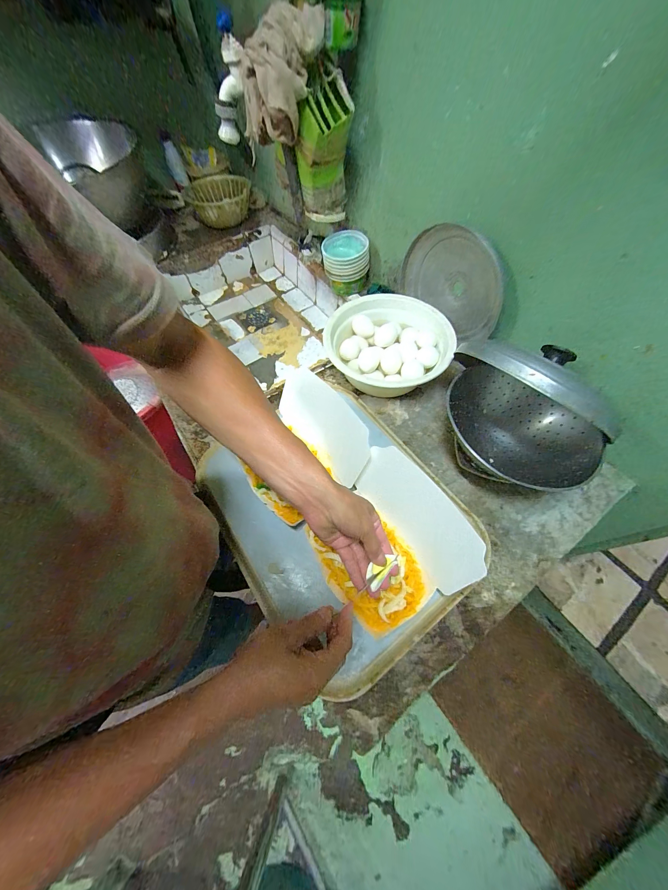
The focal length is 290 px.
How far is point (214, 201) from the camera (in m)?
0.897
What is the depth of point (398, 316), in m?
0.568
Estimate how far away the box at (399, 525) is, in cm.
38.8
